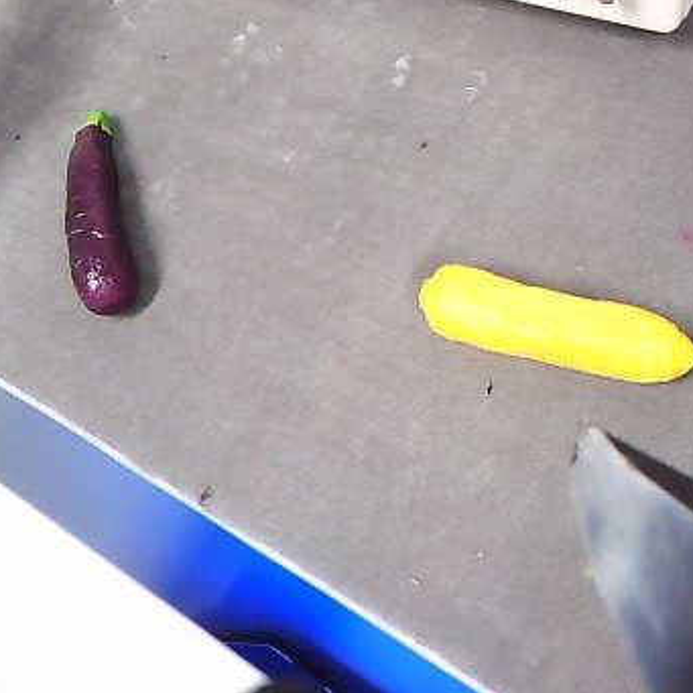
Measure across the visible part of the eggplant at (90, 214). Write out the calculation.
Real size ≈ 3.3 cm
Edges: (66, 218), (120, 210)
Size in the image = √((120 - 66)² + (218 - 210)²) = 55 px
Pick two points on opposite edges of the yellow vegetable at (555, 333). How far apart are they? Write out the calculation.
Real size ≈ 3.4 cm
Edges: (549, 362), (565, 295)
Size in the image = √((565 - 549)² + (362 - 295)²) = 69 px
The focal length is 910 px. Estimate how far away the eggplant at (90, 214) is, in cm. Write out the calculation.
Distance from the camera = focal length × real size / size in the image = 910 × 3.3 / 55 = 54.6 cm
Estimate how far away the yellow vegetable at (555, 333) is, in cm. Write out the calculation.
Distance from the camera = focal length × real size / size in the image = 910 × 3.4 / 69 = 44.8 cm
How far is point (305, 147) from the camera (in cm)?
58.4
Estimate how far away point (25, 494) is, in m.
0.526
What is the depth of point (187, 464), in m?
0.503
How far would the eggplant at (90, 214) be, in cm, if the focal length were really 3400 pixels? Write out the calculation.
Distance from the camera = focal length × real size / size in the image = 3400 × 3.3 / 55 = 204.0 cm
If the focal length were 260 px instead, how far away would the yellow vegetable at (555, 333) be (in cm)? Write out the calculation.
Distance from the camera = focal length × real size / size in the image = 260 × 3.4 / 69 = 12.8 cm
